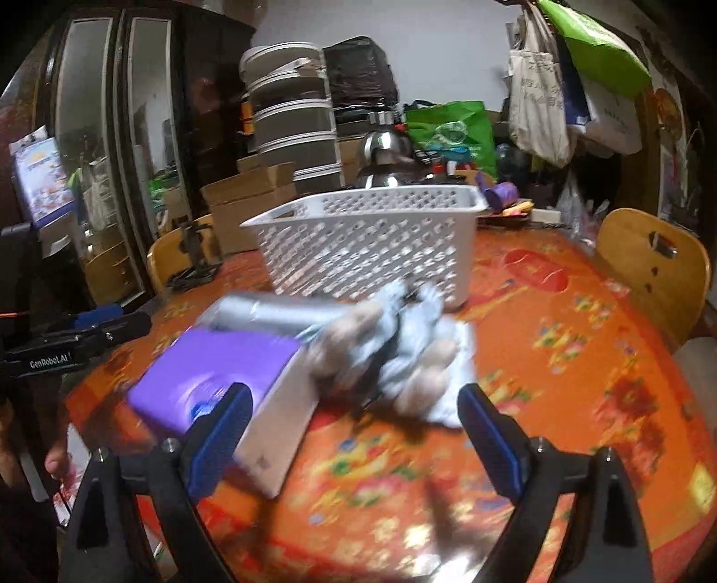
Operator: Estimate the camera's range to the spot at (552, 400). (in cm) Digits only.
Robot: 17.9
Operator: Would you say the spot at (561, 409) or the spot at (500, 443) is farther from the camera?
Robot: spot at (561, 409)
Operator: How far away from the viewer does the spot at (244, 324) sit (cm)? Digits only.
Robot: 23.8
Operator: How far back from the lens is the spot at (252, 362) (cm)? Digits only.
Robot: 16.5
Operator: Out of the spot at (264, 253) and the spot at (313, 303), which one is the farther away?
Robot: spot at (264, 253)
